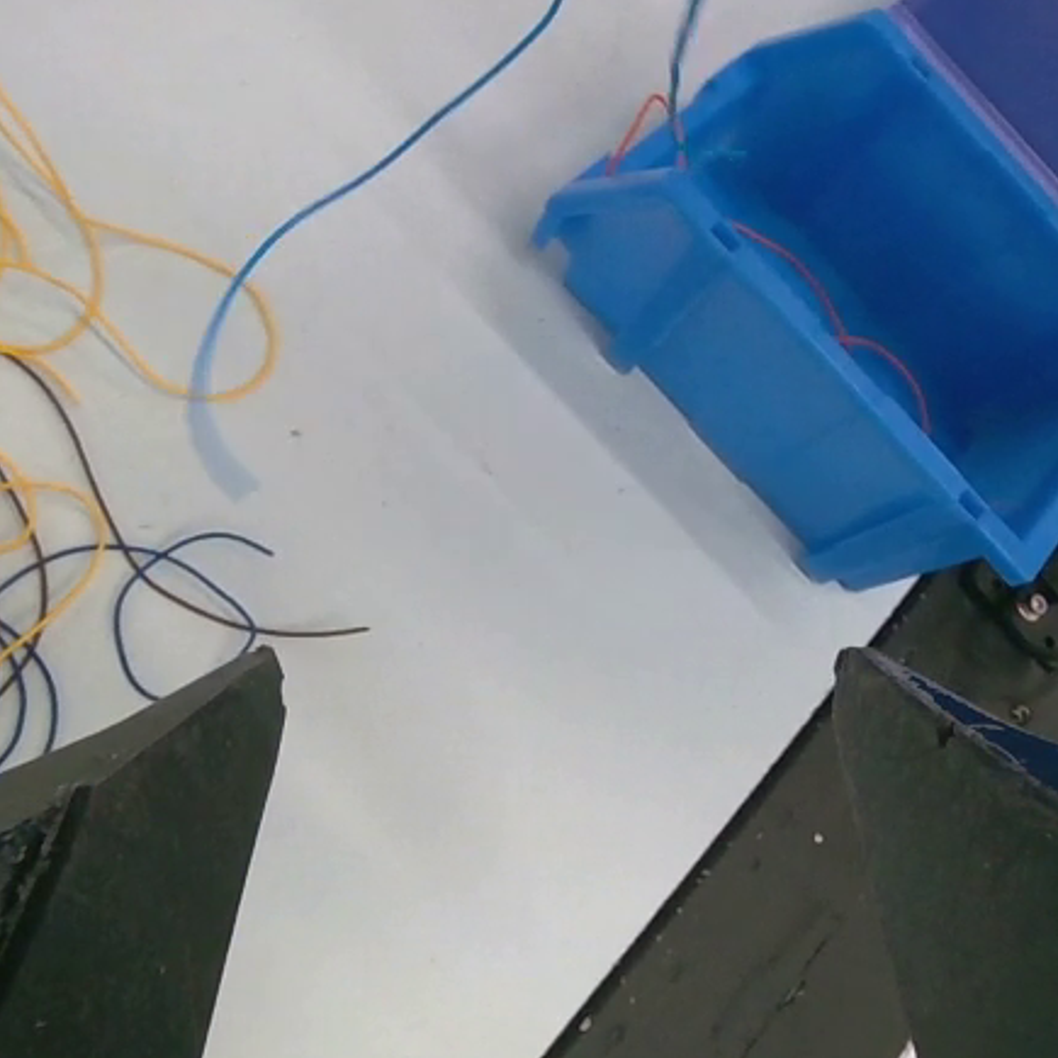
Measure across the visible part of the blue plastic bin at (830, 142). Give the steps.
True span ~ 17.7 cm
Opposite edges: (719, 453), (1028, 175)
Apparent span = sqrt((1028 - 719)**2 + (453 - 175)**2) = 416 px
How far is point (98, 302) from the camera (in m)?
0.38
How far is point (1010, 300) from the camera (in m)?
0.44
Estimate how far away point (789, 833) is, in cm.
41.8
